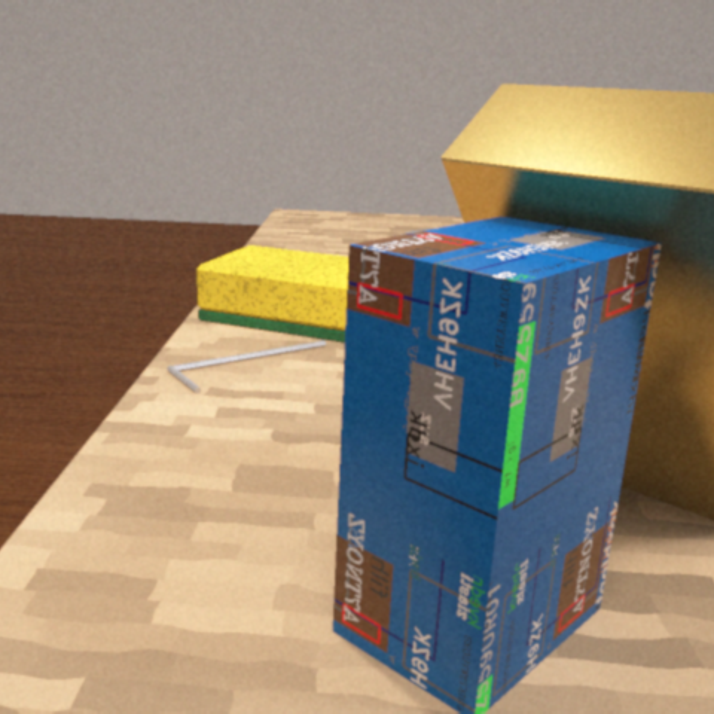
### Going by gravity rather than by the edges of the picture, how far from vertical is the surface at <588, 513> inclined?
about 0 degrees

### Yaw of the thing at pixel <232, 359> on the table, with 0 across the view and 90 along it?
about 35 degrees

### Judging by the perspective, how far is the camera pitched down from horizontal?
about 19 degrees

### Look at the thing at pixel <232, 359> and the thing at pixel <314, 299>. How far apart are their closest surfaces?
about 0.7 centimetres

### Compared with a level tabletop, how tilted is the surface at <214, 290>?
about 90 degrees

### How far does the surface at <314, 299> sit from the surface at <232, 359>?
about 5.5 centimetres

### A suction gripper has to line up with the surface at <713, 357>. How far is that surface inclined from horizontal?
about 54 degrees

